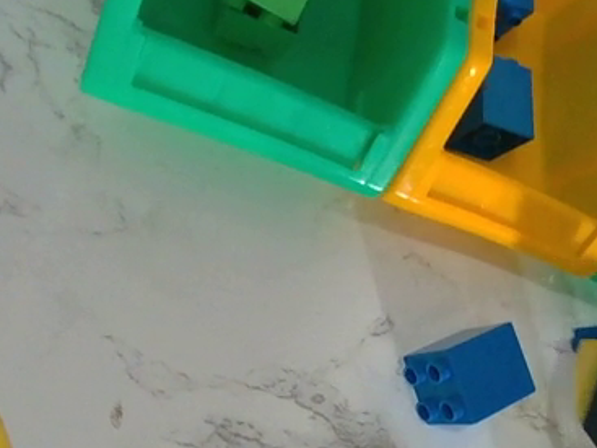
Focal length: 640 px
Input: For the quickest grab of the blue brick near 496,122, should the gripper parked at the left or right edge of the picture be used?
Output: Right.
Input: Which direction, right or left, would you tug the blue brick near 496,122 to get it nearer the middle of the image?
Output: Left.
